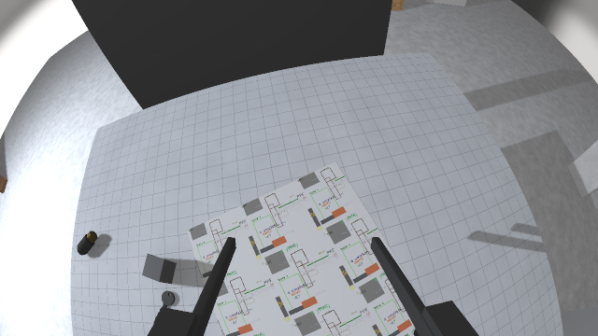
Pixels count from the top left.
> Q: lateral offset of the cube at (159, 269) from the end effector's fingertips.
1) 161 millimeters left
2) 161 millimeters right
1)
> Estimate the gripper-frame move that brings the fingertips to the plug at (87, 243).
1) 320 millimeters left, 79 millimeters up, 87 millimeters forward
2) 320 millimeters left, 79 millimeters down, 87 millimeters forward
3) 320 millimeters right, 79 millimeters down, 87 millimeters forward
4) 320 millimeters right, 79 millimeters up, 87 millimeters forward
2)
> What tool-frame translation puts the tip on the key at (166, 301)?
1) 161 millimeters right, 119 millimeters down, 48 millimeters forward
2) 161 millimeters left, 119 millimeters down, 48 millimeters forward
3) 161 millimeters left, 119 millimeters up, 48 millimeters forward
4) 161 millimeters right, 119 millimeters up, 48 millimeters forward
2)
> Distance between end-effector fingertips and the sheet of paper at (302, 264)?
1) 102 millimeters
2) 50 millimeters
1)
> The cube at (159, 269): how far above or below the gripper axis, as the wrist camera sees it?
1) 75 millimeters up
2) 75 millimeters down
2)
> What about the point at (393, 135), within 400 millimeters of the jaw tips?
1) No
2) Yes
2)
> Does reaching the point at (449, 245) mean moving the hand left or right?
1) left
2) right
2)
